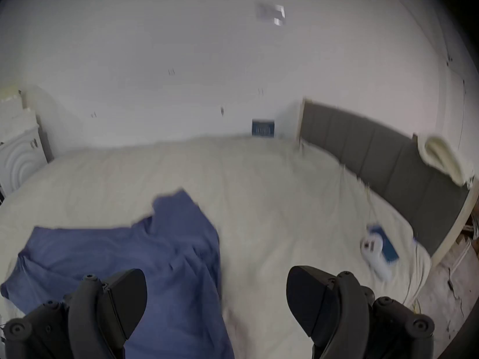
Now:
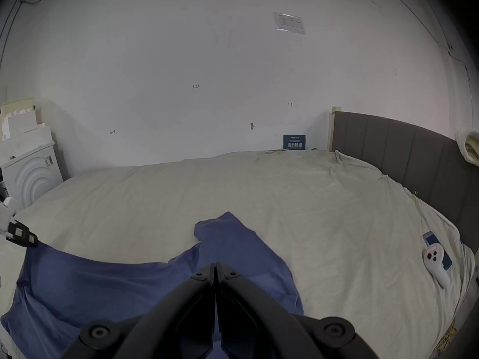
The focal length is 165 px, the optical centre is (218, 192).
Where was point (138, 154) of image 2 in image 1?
[116, 135]
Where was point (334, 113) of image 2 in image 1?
[304, 103]
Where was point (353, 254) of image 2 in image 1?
[280, 230]
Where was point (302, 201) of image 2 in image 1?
[248, 183]
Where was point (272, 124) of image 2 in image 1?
[242, 111]
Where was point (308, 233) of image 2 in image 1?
[243, 209]
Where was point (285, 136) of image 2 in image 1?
[254, 122]
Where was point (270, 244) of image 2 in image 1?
[209, 215]
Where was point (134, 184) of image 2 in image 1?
[110, 164]
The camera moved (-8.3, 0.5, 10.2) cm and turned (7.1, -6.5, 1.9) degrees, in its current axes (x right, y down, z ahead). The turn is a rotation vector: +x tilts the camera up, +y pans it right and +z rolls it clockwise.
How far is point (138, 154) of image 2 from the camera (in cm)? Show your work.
Same point in image 1: (116, 135)
Lens distortion: too large to triangulate
Depth by eye ≈ 106.6 cm
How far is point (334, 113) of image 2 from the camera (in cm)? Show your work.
Same point in image 1: (304, 103)
Lens distortion: too large to triangulate
Depth by eye ≈ 85.3 cm
